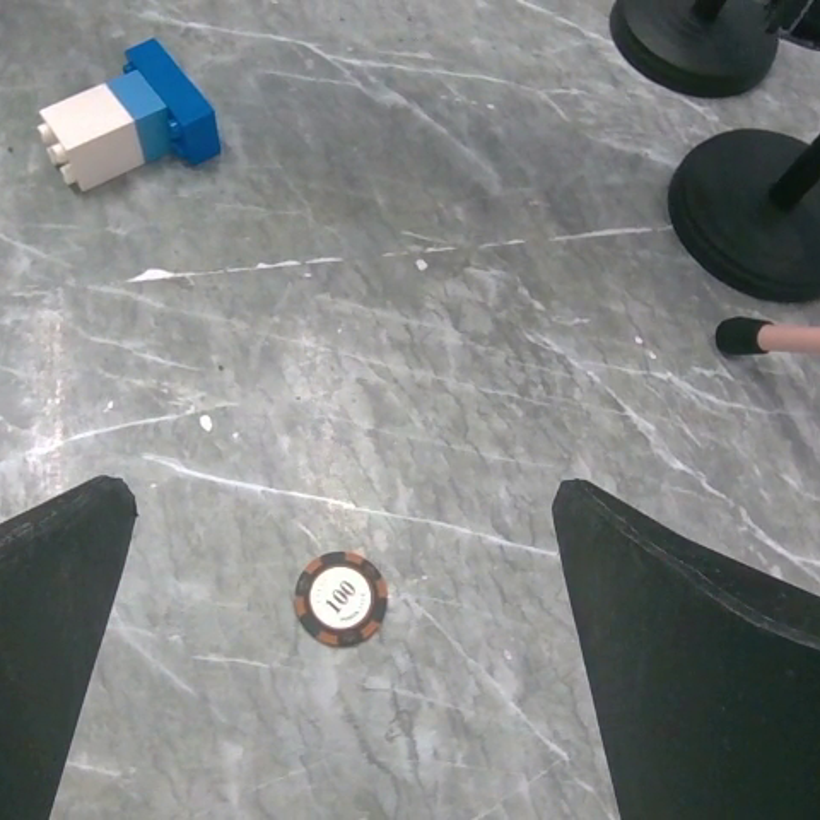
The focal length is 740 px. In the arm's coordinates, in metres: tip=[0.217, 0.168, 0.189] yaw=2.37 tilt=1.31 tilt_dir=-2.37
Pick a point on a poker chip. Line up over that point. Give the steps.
Poker chip: pixel (339, 602)
Going straight down, the gripper lands at: (314, 632)
Offset right in the picture ~ 0.009 m
Offset up in the picture ~ 0.013 m
Picture right, in the arm's axes = (cos(yaw), sin(yaw)) = (cos(2.37), sin(2.37)) = (-0.717, 0.697)
Picture up, in the arm's axes = (-sin(yaw), cos(yaw)) = (-0.697, -0.717)
Move = offset right * picture right + offset up * picture up = 0.009 * (-0.717, 0.697) + 0.013 * (-0.697, -0.717) = (-0.016, -0.003) m
Goal = tip + move = (0.217, 0.168) + (-0.016, -0.003) = (0.201, 0.165) m
Distance to move = sqrt((-0.016)**2 + (-0.003)**2) = 0.016 m
Already lined up (within 0.02 m)? 0.016 < 0.02, so yes
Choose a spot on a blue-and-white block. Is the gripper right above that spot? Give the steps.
Blue-and-white block: pixel (132, 120)
Going straight down, the gripper lands at: (314, 632)
Offset right in the picture ~ -0.103 m
Offset up in the picture ~ 0.250 m
Picture right, in the arm's axes = (cos(yaw), sin(yaw)) = (cos(2.37), sin(2.37)) = (-0.717, 0.697)
Picture up, in the arm's axes = (-sin(yaw), cos(yaw)) = (-0.697, -0.717)
Move = offset right * picture right + offset up * picture up = -0.103 * (-0.717, 0.697) + 0.250 * (-0.697, -0.717) = (-0.100, -0.251) m
Goal = tip + move = (0.217, 0.168) + (-0.100, -0.251) = (0.117, -0.083) m
Distance to move = sqrt((-0.100)**2 + (-0.251)**2) = 0.270 m
Lined up (within 0.02 m)? 0.270 >= 0.02, so no
